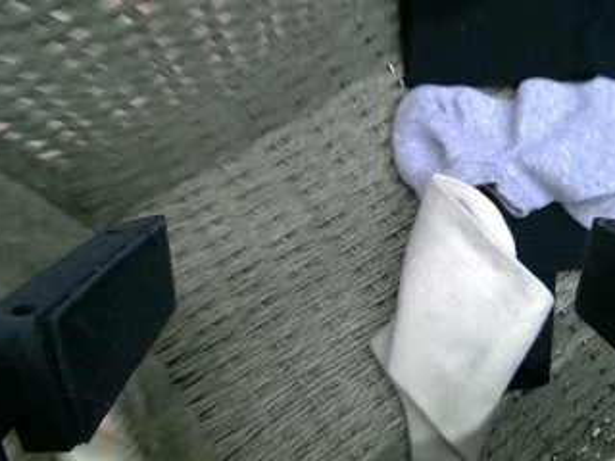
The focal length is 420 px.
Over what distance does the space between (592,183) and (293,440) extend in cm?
19.0

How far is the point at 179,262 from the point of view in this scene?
22.0 centimetres

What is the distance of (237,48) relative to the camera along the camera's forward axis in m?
0.217

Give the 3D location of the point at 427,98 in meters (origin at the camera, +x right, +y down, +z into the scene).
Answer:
(0.063, -0.069, 0.212)

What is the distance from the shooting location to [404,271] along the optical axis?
0.638 ft

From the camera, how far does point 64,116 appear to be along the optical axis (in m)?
0.193

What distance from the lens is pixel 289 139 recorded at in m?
0.230

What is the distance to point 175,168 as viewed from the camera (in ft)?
0.749

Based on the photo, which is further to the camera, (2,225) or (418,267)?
(418,267)

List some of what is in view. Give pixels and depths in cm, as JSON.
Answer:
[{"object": "black cloth", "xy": [516, 37], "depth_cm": 22.7}, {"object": "folded cream sock", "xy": [462, 325], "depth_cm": 18.1}, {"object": "crumpled grey sock", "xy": [562, 145], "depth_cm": 19.9}]

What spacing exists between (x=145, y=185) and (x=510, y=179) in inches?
7.36

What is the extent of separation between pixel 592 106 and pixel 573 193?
5.6 centimetres

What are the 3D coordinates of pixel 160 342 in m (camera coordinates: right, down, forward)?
(-0.072, 0.055, 0.212)

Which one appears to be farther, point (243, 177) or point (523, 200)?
point (243, 177)

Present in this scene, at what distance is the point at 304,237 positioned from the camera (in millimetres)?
220

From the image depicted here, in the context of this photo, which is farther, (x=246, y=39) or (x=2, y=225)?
(x=246, y=39)

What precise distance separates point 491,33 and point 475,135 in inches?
2.78

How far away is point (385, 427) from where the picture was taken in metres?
0.201
